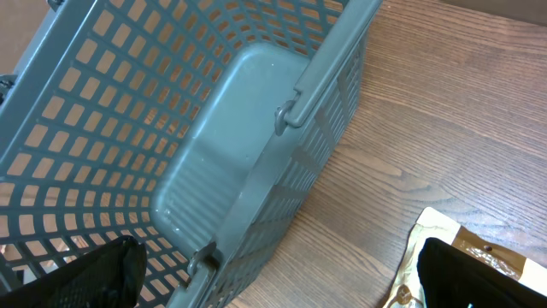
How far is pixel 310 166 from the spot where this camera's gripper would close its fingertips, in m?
0.200

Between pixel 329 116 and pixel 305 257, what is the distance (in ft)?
0.791

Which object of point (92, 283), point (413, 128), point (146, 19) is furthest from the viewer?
point (413, 128)

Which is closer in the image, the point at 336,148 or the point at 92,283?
the point at 92,283

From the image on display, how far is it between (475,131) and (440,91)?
0.231 ft

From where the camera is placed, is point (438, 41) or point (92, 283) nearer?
point (92, 283)

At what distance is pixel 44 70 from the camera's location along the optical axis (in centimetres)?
28.5

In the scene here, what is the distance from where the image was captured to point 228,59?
47.0cm

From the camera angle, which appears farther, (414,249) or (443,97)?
(443,97)

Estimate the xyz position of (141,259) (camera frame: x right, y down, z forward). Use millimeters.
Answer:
(-47, 37, 98)

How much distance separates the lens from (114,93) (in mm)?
348

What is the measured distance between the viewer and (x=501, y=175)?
342mm

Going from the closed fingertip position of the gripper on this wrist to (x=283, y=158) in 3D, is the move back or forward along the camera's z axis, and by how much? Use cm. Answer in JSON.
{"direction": "forward", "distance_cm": 5.9}

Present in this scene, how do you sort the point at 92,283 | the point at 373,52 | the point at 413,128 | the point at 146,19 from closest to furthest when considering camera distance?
the point at 92,283 < the point at 146,19 < the point at 413,128 < the point at 373,52

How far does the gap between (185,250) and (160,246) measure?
4.2 centimetres

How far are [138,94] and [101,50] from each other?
0.072 metres

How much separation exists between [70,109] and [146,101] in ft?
0.305

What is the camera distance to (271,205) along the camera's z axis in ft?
0.755

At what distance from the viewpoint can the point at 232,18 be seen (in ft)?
1.345

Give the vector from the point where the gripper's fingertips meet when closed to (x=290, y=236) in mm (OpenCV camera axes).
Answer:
(25, 89, 321)

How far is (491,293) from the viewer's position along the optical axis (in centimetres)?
6.3

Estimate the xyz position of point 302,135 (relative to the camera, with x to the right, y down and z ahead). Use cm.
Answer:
(1.6, -1.1, 15.6)

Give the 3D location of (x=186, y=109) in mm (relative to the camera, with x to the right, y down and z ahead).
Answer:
(-142, -74, 451)

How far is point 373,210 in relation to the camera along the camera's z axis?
38.4 centimetres

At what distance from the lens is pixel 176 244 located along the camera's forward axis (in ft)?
1.468

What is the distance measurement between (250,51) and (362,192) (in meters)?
0.296

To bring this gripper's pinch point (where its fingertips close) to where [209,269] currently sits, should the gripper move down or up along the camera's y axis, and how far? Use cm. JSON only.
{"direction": "down", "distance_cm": 2.9}
